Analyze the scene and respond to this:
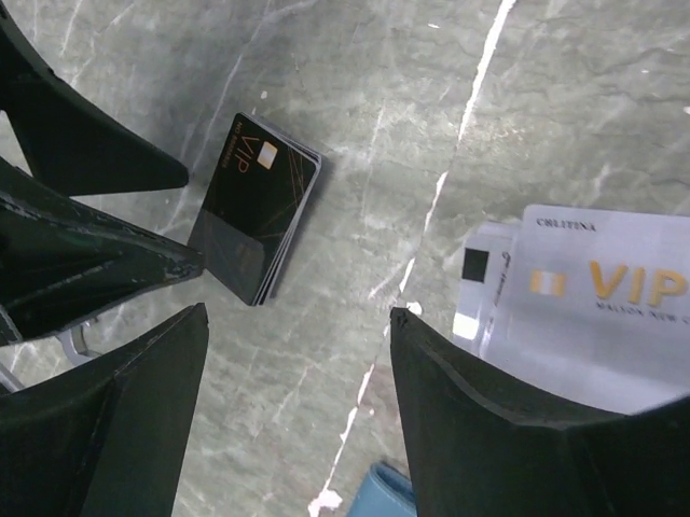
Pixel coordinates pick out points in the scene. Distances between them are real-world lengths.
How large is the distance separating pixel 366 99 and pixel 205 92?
98 millimetres

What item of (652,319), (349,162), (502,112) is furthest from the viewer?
(349,162)

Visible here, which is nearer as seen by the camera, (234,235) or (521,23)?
(521,23)

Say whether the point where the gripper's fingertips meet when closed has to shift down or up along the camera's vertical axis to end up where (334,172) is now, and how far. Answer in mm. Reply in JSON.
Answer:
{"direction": "up", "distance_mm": 59}

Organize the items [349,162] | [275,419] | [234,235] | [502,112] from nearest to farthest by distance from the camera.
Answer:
[502,112]
[349,162]
[234,235]
[275,419]

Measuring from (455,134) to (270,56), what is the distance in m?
0.101

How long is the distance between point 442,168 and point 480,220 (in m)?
0.026

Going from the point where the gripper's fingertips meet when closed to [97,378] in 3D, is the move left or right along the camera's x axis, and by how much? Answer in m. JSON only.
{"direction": "left", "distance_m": 0.030}

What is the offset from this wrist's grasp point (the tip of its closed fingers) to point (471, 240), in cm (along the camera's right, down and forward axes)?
(6.5, -2.5, 3.7)

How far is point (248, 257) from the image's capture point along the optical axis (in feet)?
0.789

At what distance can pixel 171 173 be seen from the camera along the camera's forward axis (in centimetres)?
25.6

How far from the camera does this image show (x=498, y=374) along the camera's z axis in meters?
0.092

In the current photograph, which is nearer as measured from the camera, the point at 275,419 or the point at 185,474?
the point at 275,419

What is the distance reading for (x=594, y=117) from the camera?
0.169 m

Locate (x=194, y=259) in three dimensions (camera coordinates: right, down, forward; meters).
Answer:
(-0.069, 0.000, 0.209)

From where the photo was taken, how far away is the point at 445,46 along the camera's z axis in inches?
7.39

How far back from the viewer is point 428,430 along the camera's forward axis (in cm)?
9.7

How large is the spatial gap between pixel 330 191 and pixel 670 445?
0.641ft

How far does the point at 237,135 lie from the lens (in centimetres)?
22.9

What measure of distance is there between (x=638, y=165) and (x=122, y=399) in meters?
0.173

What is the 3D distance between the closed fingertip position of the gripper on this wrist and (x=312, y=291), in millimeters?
92

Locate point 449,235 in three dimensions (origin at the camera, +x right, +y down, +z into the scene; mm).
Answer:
(44, -10, 201)

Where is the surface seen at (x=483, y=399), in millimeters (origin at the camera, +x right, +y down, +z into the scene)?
(22, 22, 76)

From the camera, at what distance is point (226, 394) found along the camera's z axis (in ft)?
0.936

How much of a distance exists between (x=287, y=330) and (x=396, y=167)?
0.106 meters

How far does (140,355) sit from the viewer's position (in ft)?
0.313
